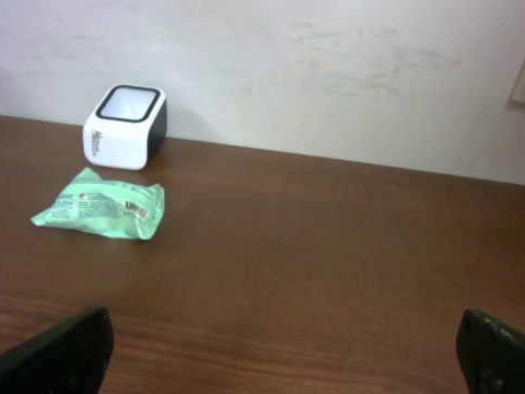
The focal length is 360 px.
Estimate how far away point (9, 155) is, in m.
0.502
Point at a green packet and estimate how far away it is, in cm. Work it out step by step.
Position in the image: (109, 208)
Edge pixels: (58, 196), (163, 213)
Span in the image = sqrt((163 - 58)^2 + (213 - 196)^2) = 106 px
True span: about 10.5 cm
Depth = focal length * true span / span in the image = 360 * 10.5 / 106 = 35.7 cm
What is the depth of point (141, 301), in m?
0.308
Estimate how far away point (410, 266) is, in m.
0.393
